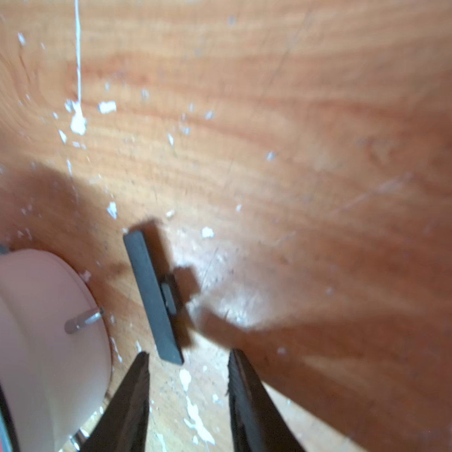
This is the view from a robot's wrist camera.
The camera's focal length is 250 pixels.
**Question:** How far should I advance the hand so its fingertips are level with the small black battery cover at <152, 292>? Round it. Don't use digits.
**Answer:** two centimetres

**Question:** Determine whether the round pale alarm clock at <33, 324> is within 10 centimetres of the end-effector fingertips. True or false?
**Answer:** true

**Question:** Is the closest approach of the TCP's axis to the small black battery cover at <152, 292> within 5 centimetres? True or false?
**Answer:** true

